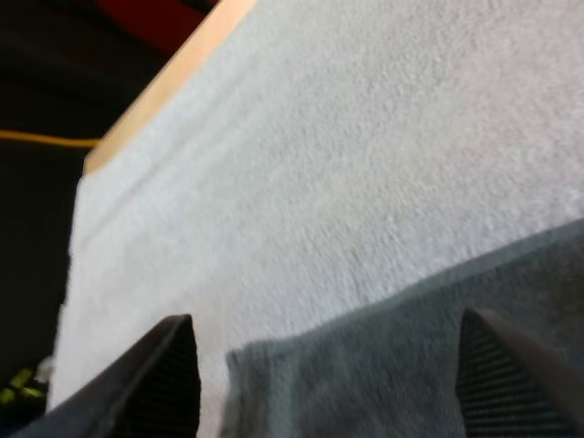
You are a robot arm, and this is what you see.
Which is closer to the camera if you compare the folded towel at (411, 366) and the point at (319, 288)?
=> Looks like the folded towel at (411, 366).
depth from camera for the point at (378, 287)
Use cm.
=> Around 30.3 cm.
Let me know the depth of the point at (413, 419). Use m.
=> It's roughly 0.262 m from the lens.
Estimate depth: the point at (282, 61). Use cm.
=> Maybe 45.1 cm.
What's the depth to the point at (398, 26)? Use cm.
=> Close to 34.9 cm.
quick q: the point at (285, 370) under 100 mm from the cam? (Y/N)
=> N
